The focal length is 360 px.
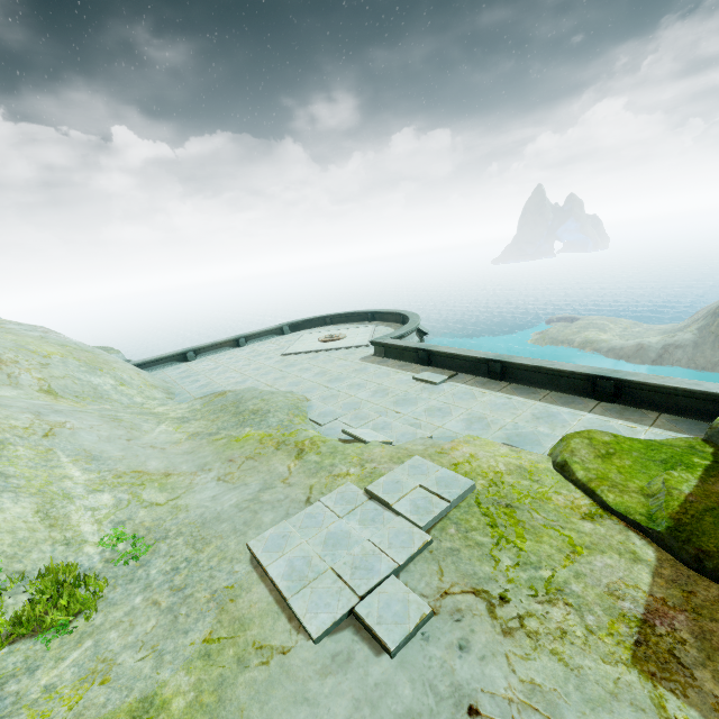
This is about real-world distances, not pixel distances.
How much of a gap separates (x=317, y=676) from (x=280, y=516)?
3.18 metres

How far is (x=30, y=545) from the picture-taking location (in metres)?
6.52

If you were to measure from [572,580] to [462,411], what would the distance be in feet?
22.7

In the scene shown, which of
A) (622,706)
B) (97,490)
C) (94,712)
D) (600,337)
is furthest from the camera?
(600,337)

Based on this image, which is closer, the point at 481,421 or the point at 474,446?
the point at 474,446

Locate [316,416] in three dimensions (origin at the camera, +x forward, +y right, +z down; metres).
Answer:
(12.84, -1.54, 2.03)

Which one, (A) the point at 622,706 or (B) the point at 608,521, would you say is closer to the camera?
(A) the point at 622,706

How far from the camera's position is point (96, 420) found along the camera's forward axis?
11.2 metres

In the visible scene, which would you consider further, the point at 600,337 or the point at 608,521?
the point at 600,337

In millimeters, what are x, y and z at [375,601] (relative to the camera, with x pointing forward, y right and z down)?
(5148, 233, 3467)

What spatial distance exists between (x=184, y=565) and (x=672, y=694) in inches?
273

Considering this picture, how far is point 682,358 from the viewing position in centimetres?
3706

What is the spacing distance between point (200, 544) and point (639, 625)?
6971mm

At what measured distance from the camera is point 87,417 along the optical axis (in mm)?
11289

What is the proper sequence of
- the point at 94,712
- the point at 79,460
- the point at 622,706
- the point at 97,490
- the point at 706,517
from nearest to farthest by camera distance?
the point at 622,706
the point at 94,712
the point at 706,517
the point at 97,490
the point at 79,460

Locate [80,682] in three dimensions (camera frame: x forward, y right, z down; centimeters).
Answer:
(464, -360, 417)

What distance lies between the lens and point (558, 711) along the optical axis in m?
3.81

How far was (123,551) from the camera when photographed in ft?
22.6

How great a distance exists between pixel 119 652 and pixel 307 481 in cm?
419

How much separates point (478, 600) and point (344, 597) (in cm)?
192

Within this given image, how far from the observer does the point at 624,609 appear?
4.69 metres

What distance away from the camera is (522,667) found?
4.24m

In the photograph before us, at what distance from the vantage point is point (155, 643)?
16.8ft
